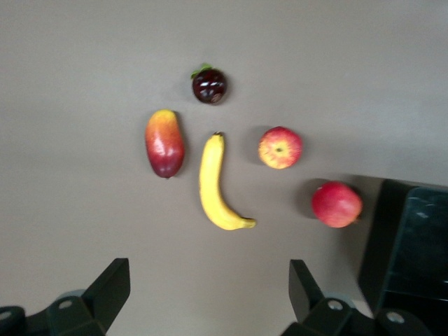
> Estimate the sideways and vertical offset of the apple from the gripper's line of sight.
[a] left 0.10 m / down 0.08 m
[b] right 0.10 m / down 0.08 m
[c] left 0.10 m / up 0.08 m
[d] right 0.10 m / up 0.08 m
[d]
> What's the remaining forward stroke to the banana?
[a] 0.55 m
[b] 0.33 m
[b]
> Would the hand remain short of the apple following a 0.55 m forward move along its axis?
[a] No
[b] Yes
[a]
